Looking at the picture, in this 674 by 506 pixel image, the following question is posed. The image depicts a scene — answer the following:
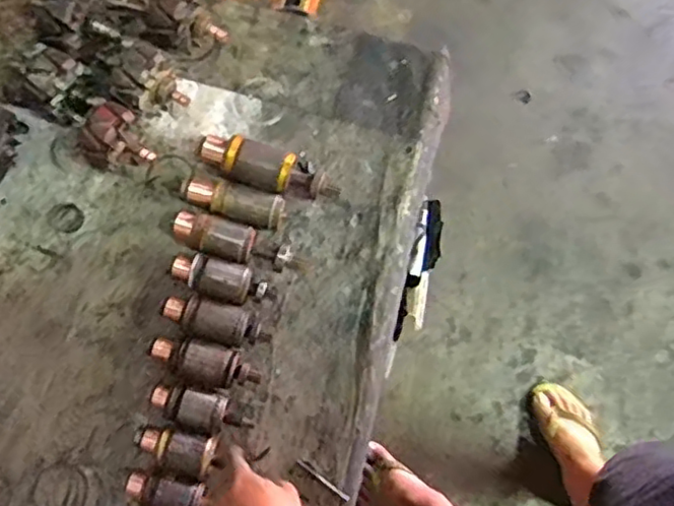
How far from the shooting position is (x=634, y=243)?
5.012ft

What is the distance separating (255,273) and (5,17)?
534 mm

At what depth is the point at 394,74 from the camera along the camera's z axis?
95.7cm

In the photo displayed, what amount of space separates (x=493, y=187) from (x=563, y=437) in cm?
55.4

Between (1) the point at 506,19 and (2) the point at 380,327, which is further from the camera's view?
(1) the point at 506,19

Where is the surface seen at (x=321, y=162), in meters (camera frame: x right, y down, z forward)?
(-0.023, -0.129, 0.934)

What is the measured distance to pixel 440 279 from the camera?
1462 millimetres

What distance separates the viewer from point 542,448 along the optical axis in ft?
4.541

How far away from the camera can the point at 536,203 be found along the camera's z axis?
153.0cm

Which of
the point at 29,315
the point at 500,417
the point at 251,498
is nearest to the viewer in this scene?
the point at 251,498

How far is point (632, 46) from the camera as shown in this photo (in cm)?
161.0

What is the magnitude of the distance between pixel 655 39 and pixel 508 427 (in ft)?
3.250

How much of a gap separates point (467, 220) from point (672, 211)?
477mm

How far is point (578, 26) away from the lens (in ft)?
5.225

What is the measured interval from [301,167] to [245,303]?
0.683 feet

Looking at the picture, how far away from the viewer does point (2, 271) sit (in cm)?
86.2

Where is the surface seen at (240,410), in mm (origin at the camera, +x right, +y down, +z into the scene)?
(-124, 202, 837)

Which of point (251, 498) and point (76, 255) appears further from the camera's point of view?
point (76, 255)

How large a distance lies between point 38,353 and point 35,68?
369mm

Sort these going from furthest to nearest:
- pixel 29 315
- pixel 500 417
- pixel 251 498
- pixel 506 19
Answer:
pixel 506 19
pixel 500 417
pixel 29 315
pixel 251 498

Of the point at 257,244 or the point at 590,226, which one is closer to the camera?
the point at 257,244

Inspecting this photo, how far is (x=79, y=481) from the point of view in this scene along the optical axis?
2.664ft

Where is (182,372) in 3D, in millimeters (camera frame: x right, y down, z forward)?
(-197, 152, 827)
